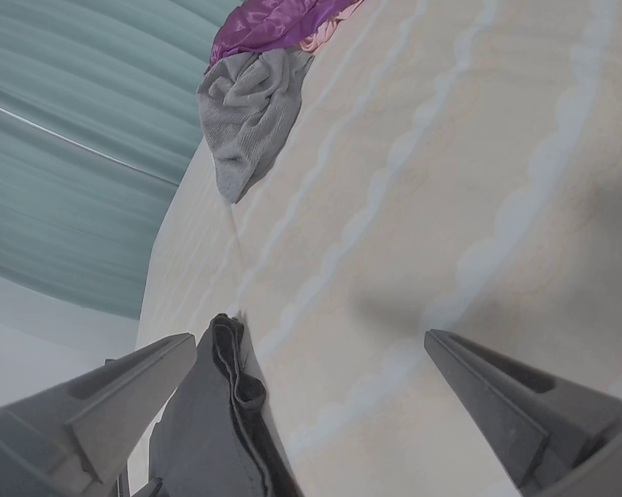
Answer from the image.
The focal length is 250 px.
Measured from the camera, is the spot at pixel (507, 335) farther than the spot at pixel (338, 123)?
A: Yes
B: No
B: No
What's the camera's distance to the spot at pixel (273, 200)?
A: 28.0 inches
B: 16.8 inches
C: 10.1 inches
C: 10.1 inches
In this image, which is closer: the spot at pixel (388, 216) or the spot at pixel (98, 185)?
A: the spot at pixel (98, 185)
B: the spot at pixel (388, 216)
B: the spot at pixel (388, 216)
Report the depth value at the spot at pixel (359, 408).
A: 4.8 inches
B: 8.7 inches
A: 4.8 inches
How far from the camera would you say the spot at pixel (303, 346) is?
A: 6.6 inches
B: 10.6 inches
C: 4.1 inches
A: 6.6 inches
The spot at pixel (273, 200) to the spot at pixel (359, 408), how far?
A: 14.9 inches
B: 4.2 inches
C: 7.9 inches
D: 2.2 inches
C: 7.9 inches
